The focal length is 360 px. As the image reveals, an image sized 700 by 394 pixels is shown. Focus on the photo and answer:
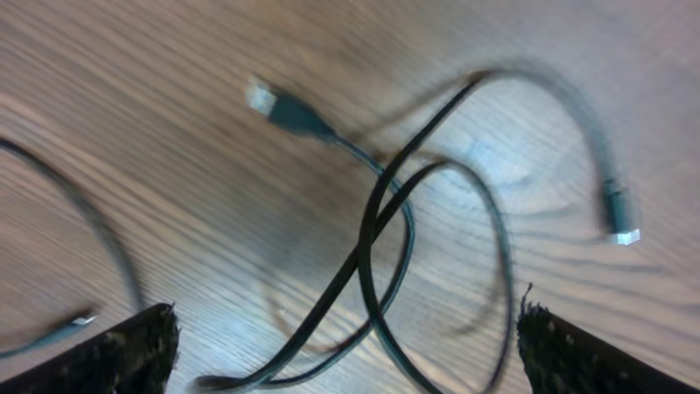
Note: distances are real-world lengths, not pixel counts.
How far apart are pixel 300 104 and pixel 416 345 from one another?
15.9cm

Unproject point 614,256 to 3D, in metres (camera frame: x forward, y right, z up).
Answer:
(0.206, 0.154, -0.034)

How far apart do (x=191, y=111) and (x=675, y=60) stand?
258mm

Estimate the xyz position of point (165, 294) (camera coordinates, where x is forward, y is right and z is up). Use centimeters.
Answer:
(21.7, -11.4, -6.0)

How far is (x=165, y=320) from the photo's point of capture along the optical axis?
0.090 meters

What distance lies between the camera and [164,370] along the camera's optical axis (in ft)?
0.296

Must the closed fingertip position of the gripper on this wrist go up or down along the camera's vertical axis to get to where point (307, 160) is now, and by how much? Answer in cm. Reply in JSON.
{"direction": "up", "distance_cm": 5.5}

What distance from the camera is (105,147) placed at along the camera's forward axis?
200mm

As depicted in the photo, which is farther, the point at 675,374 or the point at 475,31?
the point at 675,374

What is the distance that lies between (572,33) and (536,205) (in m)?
0.092

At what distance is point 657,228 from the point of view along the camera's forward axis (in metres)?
0.202

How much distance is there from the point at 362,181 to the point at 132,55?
14.2cm

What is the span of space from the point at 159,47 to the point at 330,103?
0.097 meters

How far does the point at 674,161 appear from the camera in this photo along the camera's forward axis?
0.636 ft

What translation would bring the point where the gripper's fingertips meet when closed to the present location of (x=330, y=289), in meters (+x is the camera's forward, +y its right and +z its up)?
(0.118, -0.011, -0.021)

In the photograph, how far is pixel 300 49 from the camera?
0.187 m

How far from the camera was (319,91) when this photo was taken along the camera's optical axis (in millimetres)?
191

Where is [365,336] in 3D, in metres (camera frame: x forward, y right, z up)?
(0.219, 0.009, -0.086)

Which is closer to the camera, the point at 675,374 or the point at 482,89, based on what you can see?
the point at 482,89

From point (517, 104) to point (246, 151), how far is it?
150 millimetres

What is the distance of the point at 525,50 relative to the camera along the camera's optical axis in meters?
0.185

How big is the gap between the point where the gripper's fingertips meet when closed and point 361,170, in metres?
0.115

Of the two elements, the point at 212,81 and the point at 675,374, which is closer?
the point at 212,81

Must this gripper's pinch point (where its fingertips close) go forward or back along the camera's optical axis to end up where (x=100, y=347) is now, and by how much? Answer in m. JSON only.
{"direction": "back", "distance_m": 0.028}

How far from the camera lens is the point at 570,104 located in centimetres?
18.9
